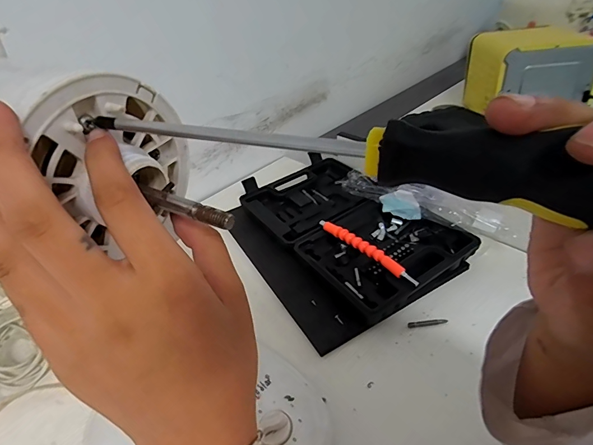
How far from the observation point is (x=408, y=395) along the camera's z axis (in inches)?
15.48

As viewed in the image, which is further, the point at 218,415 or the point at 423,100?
the point at 423,100

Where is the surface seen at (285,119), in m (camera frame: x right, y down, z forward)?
(-0.024, -0.225, 0.810)

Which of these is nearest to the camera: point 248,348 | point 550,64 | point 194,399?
point 194,399

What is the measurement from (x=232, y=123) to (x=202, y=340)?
607mm

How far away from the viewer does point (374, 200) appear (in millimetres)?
608

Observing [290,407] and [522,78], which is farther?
[522,78]

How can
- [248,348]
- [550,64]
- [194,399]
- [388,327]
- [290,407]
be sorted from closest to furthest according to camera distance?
[194,399] → [248,348] → [290,407] → [388,327] → [550,64]

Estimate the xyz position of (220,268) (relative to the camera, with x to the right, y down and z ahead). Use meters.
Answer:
(-0.037, 0.022, 0.181)

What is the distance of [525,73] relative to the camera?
741 millimetres

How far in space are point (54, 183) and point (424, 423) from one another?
0.381 metres

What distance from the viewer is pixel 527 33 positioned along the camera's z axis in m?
0.809

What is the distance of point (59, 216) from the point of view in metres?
0.128

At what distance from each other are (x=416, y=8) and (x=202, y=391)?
1.206m

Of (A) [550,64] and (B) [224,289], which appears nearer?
(B) [224,289]

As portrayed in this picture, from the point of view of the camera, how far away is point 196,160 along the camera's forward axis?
0.684 m

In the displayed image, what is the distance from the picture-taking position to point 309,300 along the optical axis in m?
0.494

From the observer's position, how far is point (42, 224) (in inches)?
4.89

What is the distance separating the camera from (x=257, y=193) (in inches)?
26.22

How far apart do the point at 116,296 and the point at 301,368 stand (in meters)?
0.327

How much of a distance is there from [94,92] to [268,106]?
61.9 centimetres

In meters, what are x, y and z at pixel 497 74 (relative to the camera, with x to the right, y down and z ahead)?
(0.405, -0.298, 0.750)

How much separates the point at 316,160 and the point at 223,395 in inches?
24.71
